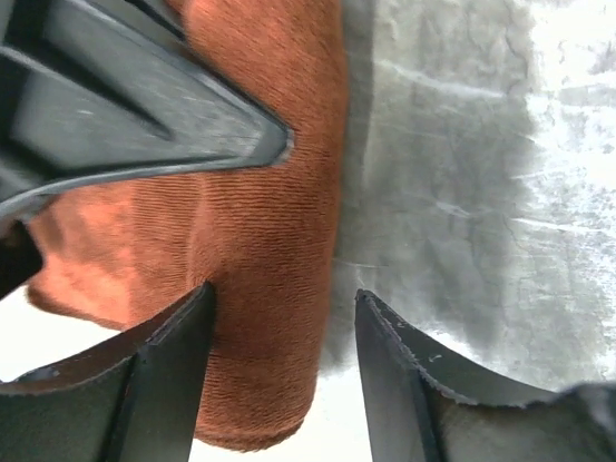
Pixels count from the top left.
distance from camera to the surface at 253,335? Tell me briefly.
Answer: About 14.4 cm.
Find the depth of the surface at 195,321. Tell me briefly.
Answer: 12.2 cm.
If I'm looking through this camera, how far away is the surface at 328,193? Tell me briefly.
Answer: Depth: 14.6 cm.
